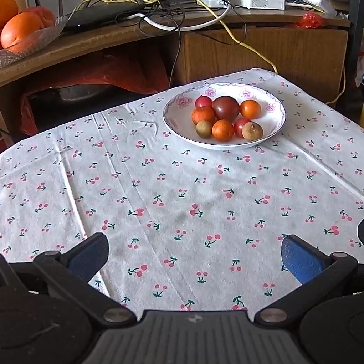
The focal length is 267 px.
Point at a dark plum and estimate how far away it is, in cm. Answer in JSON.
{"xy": [225, 108], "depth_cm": 36.5}
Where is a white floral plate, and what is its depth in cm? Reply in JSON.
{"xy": [275, 119], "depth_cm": 36.1}
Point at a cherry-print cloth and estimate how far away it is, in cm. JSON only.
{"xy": [193, 198], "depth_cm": 29.3}
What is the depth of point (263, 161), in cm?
33.1
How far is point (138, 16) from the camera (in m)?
0.465
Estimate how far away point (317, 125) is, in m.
0.374
